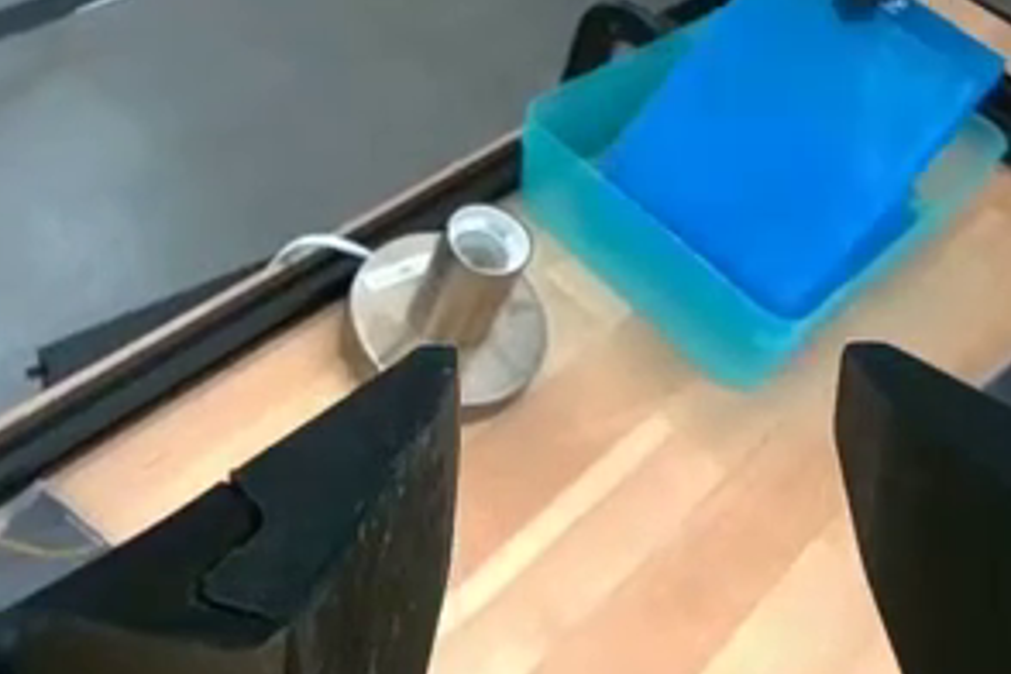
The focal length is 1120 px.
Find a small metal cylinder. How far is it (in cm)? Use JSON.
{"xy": [483, 252], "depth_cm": 49.1}
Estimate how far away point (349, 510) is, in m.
0.070
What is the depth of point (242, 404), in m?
0.503
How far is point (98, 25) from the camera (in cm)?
193.6
